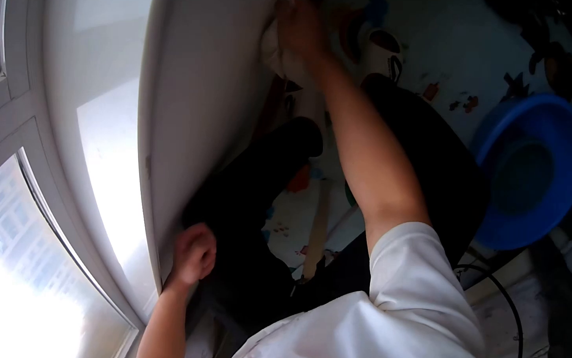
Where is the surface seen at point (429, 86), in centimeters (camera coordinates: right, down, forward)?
(41.4, -27.6, 57.4)

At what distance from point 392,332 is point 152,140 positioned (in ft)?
0.742

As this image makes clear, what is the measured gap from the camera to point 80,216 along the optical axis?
0.237 m

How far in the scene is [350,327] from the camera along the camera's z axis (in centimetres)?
18.1

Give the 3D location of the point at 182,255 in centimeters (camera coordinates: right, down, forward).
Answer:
(-14.8, 10.8, 31.0)

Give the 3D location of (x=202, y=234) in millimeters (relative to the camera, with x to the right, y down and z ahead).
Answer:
(-121, 78, 325)

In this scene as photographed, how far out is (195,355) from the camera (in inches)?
32.50

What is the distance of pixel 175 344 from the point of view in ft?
0.953

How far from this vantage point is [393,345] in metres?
0.138

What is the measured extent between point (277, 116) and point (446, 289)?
0.692m

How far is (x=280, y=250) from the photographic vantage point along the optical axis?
1.119 meters

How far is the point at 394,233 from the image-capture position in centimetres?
21.8

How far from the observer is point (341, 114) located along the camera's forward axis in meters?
0.292

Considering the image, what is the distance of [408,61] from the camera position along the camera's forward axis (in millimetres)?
564
